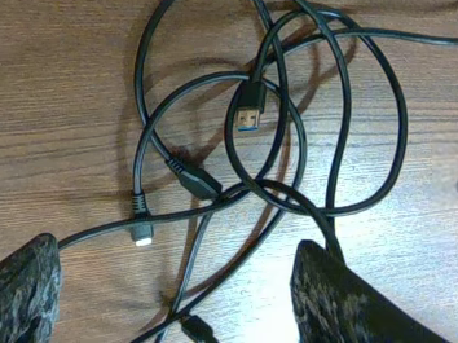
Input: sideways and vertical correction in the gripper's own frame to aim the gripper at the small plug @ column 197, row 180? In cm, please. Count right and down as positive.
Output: (1.0, 10.0)
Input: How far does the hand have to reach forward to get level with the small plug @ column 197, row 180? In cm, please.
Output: 17.0
